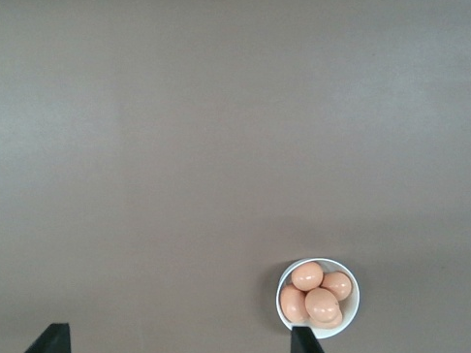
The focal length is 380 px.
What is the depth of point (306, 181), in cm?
55.6
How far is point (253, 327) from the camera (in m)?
0.58
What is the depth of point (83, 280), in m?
0.57
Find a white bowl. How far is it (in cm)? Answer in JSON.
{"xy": [349, 306], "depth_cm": 53.9}
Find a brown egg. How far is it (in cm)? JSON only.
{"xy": [336, 282], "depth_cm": 53.1}
